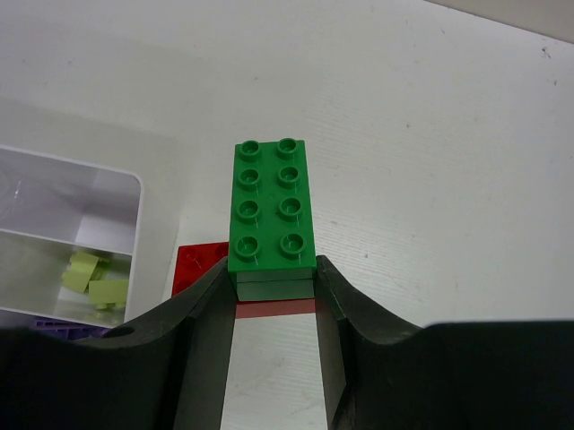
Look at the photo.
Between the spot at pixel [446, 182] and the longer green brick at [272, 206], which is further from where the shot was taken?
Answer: The spot at pixel [446, 182]
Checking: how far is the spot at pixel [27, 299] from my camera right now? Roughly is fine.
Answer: About 0.27 meters
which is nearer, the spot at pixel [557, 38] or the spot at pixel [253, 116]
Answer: The spot at pixel [253, 116]
